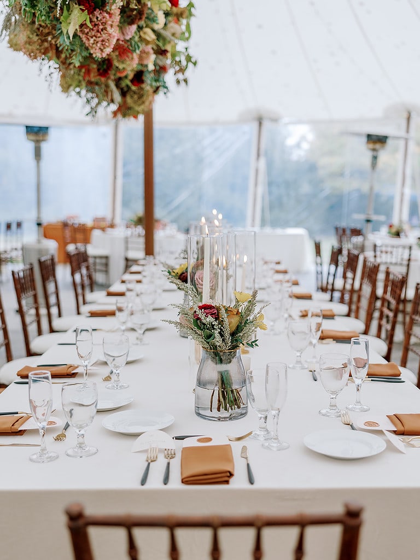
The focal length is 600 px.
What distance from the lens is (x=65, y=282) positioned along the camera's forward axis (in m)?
8.85

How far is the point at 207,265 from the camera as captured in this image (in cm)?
198

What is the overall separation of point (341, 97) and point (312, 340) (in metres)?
8.00

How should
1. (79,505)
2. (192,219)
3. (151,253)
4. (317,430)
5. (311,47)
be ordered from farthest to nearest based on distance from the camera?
1. (192,219)
2. (311,47)
3. (151,253)
4. (317,430)
5. (79,505)

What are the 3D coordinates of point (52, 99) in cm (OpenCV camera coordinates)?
(-269, -309, 1032)

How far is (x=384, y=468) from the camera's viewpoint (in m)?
1.45

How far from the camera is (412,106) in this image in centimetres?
929

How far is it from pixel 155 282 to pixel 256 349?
151cm

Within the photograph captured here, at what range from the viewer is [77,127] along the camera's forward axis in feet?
32.9

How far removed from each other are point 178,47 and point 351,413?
21.9ft

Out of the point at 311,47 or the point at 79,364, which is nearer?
the point at 79,364

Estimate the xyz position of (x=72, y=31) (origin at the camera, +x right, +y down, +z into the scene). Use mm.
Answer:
(-569, -1028, 2498)

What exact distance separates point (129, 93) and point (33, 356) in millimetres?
1572

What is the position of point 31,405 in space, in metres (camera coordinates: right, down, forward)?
(-0.43, 0.31, 1.47)

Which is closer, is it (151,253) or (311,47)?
(151,253)

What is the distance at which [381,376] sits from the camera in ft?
7.18

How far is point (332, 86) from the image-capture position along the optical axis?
9.23 m

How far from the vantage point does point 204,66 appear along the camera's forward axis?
895 centimetres

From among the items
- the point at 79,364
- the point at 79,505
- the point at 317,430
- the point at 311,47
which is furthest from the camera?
the point at 311,47

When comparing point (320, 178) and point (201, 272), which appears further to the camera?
point (320, 178)

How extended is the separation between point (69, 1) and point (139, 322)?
53.8 inches

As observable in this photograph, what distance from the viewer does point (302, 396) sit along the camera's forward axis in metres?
1.97

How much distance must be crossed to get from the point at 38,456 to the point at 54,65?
2219mm
